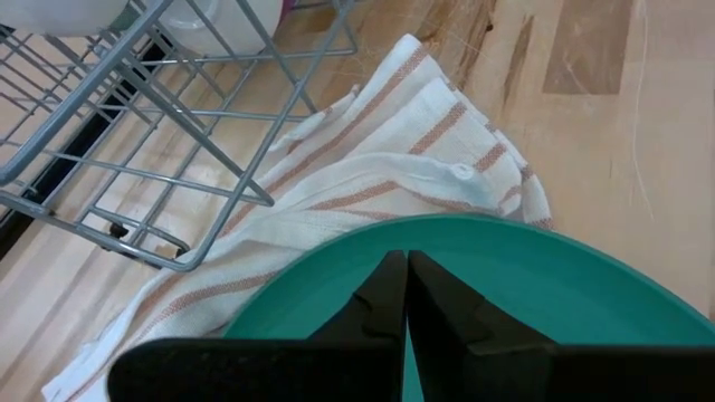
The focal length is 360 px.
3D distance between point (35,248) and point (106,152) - 0.126 m
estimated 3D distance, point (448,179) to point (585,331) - 0.088 m
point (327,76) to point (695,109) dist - 0.268 m
